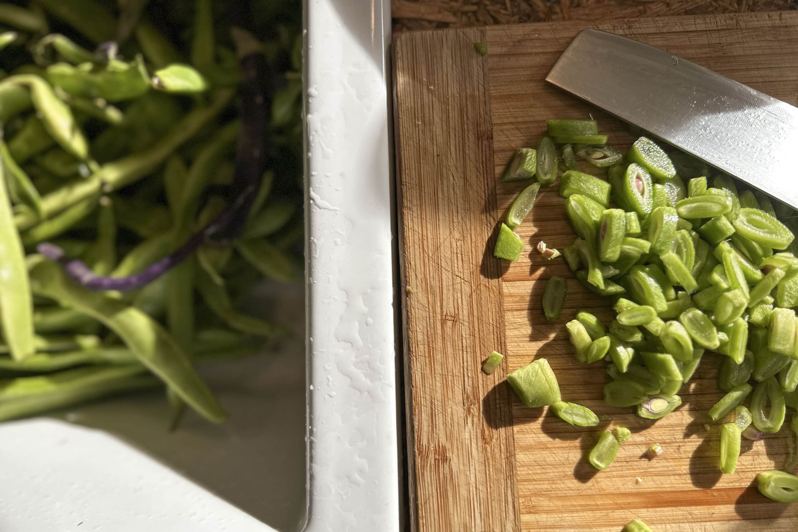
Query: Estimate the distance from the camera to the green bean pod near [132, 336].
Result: 11.8 inches
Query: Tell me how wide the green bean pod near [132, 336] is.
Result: 0.6 inches
